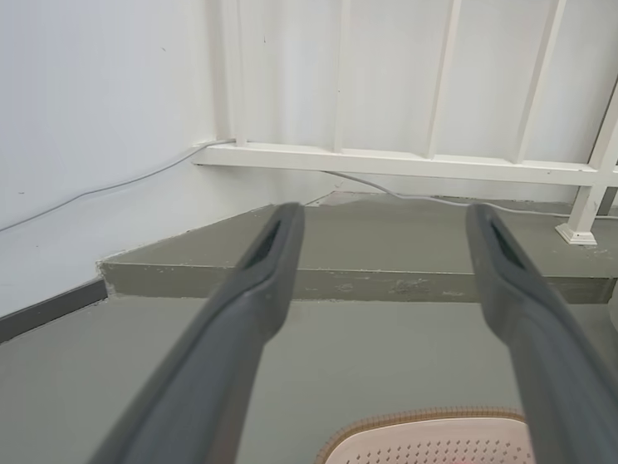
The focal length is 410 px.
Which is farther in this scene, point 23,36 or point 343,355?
point 343,355

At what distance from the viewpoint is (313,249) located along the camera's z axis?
825 millimetres

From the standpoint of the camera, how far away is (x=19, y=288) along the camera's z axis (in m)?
0.715

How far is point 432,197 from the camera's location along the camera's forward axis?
3.410 ft

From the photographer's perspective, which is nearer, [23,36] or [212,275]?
[23,36]

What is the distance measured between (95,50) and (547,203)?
1.061 metres

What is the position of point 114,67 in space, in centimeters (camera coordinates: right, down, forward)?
(-29.6, -25.2, 63.7)

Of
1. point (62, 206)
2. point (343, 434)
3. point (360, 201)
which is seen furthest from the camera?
point (360, 201)

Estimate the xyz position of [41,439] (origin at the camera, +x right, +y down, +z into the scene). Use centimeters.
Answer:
(-34.8, 27.1, 59.3)

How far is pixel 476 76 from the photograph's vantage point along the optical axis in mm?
911

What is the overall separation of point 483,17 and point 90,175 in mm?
855

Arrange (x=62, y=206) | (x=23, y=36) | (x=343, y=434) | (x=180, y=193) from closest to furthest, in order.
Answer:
(x=343, y=434) < (x=23, y=36) < (x=62, y=206) < (x=180, y=193)

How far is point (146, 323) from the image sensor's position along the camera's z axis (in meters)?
0.770

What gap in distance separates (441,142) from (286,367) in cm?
67.0

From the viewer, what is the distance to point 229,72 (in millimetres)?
729

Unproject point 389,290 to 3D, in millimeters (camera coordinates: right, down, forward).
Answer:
(157, 114, 789)

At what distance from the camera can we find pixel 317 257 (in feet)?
2.652

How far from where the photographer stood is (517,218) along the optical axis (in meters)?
0.947

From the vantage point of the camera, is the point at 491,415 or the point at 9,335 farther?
the point at 9,335

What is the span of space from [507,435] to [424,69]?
779mm

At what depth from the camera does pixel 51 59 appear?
58.2 centimetres

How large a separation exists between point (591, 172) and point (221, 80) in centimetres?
77.8

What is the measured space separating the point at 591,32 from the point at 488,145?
0.355 m
